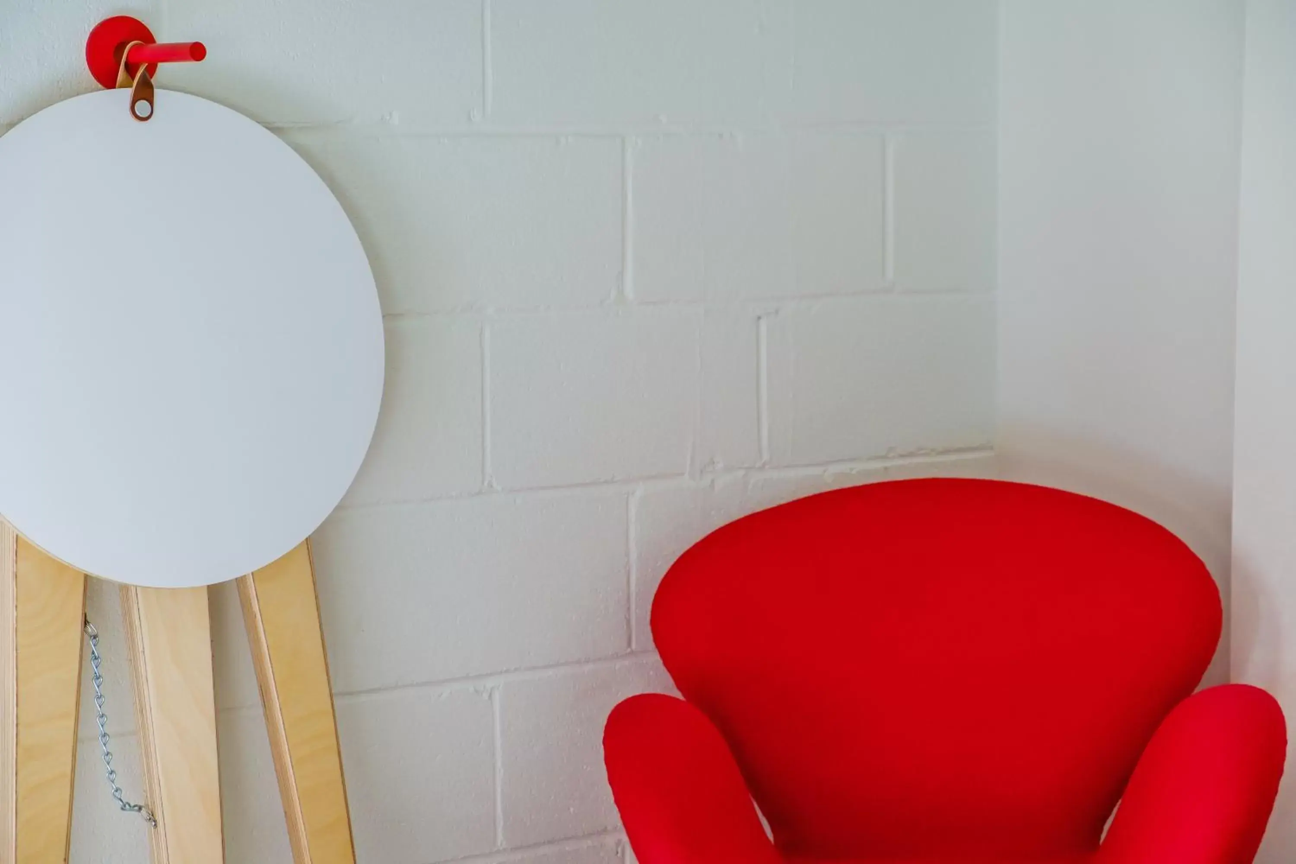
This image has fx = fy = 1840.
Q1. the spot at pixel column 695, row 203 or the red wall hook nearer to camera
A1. The red wall hook

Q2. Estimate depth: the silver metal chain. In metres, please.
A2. About 2.01 meters

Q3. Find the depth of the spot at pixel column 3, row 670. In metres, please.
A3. About 1.92 meters

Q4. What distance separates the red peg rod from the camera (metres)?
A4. About 1.91 meters

